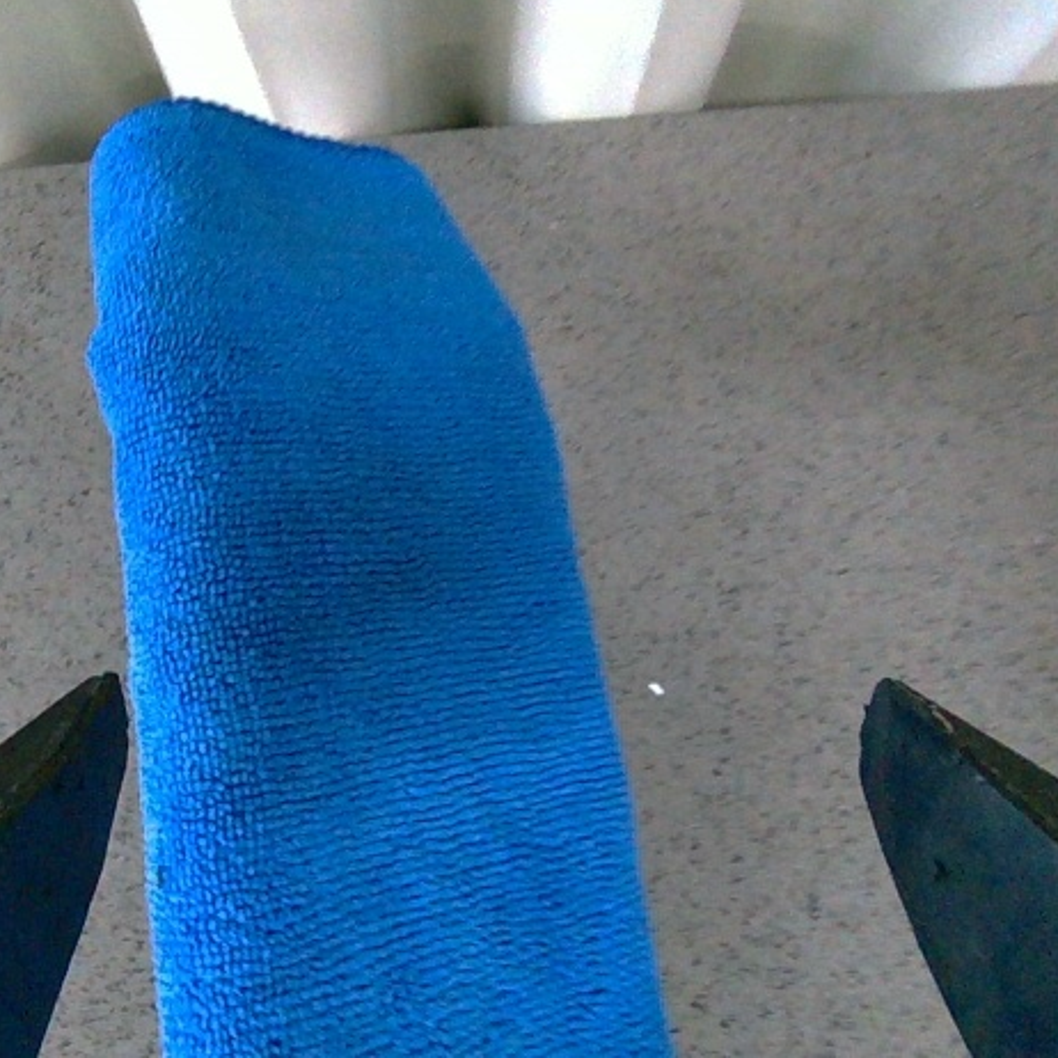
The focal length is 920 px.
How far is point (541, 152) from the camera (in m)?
0.383
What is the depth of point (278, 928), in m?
0.145
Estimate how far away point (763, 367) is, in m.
0.347
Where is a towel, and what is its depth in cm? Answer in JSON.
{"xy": [392, 869], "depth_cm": 15.7}
